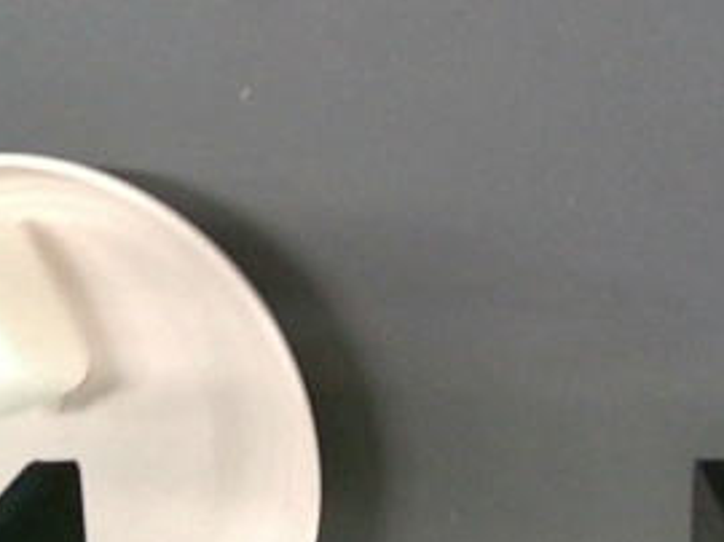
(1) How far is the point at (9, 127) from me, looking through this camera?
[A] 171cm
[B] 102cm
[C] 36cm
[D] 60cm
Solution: [C]
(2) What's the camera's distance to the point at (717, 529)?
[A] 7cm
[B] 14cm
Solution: [B]
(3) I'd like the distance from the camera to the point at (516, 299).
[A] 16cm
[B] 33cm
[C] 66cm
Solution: [B]
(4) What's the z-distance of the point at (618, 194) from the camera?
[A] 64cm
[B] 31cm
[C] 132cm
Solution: [B]
